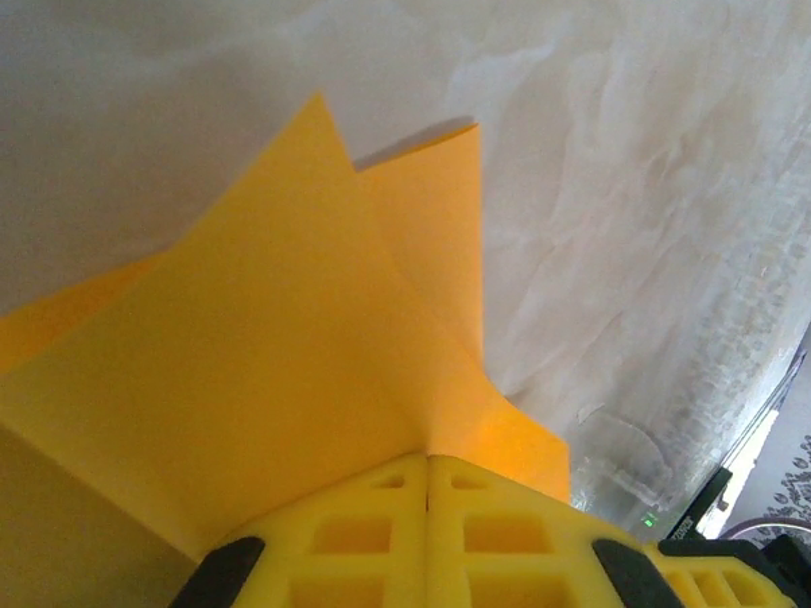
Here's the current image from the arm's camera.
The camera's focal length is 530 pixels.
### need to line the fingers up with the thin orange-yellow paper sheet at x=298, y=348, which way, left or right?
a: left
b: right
a

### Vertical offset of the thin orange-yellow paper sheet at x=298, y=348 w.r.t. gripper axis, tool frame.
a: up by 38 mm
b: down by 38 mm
a

